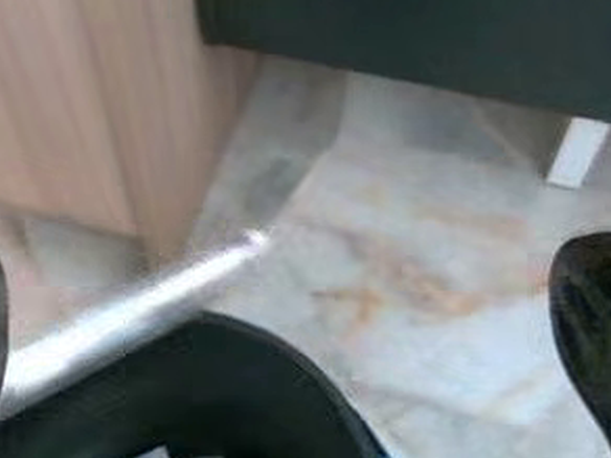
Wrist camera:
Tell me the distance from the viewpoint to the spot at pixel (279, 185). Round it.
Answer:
It's 97 cm away.
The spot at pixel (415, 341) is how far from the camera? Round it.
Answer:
89 cm from the camera.
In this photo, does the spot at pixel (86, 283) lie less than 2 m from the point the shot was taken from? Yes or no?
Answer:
yes
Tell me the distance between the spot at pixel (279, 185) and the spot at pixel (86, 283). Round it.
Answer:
approx 25 cm
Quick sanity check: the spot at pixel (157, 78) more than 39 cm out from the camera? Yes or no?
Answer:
yes
